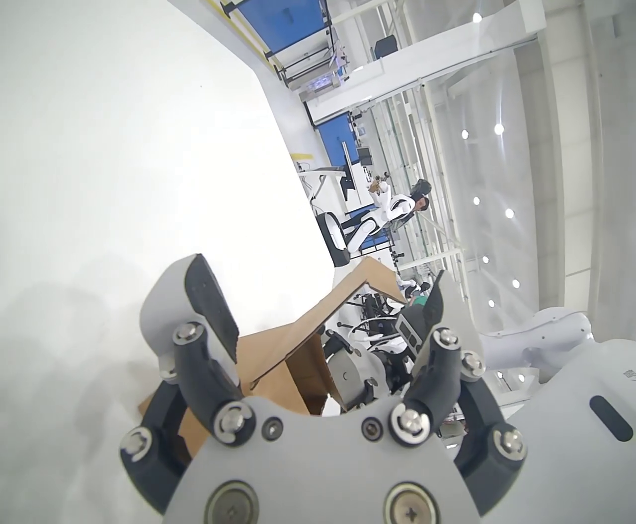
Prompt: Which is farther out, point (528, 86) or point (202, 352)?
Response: Point (528, 86), by depth.

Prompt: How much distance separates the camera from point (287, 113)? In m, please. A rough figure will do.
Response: Close to 3.8 m.

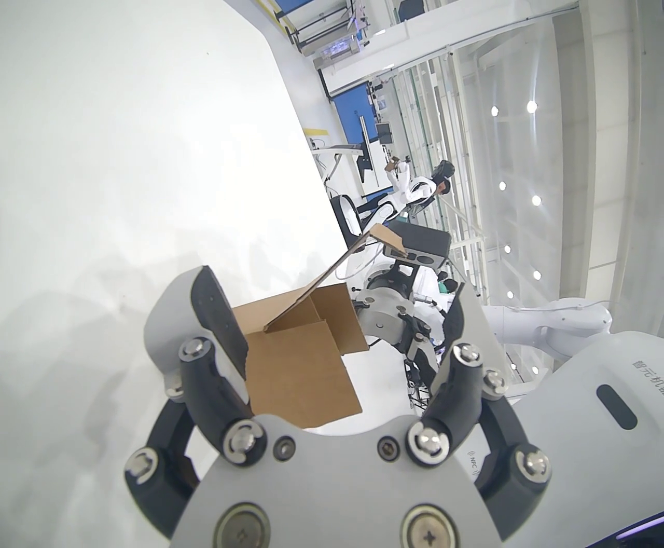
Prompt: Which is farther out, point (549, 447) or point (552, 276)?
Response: Point (552, 276), by depth.

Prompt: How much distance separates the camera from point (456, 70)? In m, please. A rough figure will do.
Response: Close to 4.9 m.

